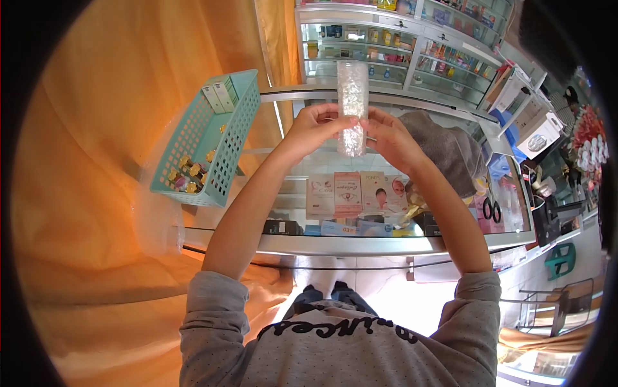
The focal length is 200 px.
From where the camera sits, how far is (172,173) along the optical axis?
290mm

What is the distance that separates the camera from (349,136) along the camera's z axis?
27.5cm

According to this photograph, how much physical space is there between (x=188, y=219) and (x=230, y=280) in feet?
1.332

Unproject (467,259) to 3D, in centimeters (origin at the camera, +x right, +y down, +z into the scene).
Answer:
(24.2, 7.9, 23.3)

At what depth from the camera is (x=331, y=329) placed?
0.810 ft

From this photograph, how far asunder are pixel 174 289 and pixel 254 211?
23.2 centimetres

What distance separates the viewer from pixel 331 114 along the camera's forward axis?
302 millimetres

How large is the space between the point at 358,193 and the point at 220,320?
0.435 m

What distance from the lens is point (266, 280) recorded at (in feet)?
3.172

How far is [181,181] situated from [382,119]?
1.181 ft

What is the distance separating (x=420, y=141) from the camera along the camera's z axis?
0.300m

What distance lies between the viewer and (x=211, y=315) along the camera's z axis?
189 mm

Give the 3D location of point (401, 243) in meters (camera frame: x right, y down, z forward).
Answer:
(0.287, 0.112, 0.595)

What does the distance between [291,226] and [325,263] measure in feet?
3.023

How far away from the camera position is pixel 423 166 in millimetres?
252

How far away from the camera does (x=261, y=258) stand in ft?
3.463

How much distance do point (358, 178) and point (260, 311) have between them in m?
0.664

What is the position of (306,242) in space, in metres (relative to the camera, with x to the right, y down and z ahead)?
(-0.020, 0.105, 0.630)
